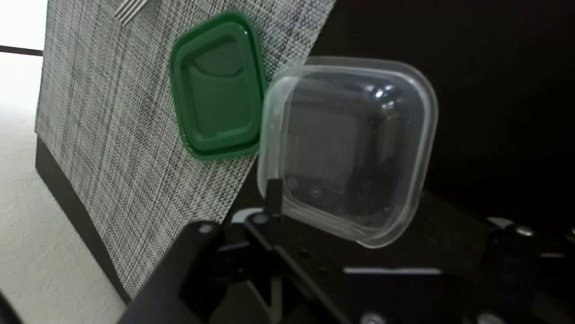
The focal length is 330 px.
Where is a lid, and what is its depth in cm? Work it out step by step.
Location: (219, 90)
Endpoints: (207, 20), (231, 157)
Apparent size = sqrt((231 - 207)**2 + (157 - 20)**2) = 139 px
Actual size ~ 9.3 cm
Depth = focal length * actual size / apparent size = 330 * 9.3 / 139 = 22.1 cm
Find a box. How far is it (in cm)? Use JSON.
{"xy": [332, 139], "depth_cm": 15.7}
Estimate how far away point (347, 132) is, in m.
0.15
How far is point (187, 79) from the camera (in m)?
0.24
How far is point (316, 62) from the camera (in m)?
0.18
